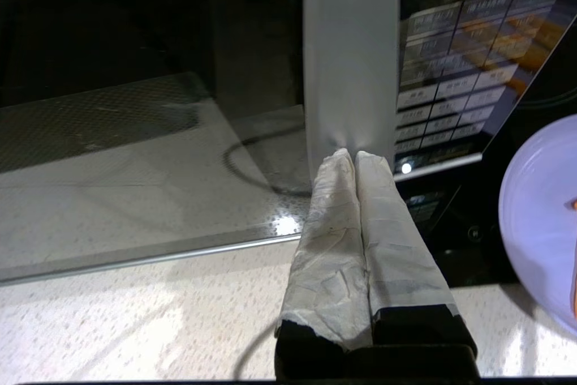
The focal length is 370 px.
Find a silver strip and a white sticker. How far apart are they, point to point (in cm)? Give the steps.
Silver strip: at (473, 157), depth ~ 30.5 cm
White sticker: at (483, 98), depth ~ 22.2 cm
Difference across the image ~ 4.1 cm
Depth difference = 30.5 - 22.2 = 8.3 cm
Distance = sqrt(difference across the image**2 + depth difference**2) = sqrt(4.1**2 + 8.3**2) = 9.3 cm
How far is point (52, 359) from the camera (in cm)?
32.6
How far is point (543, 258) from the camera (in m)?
0.291
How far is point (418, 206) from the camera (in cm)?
32.9
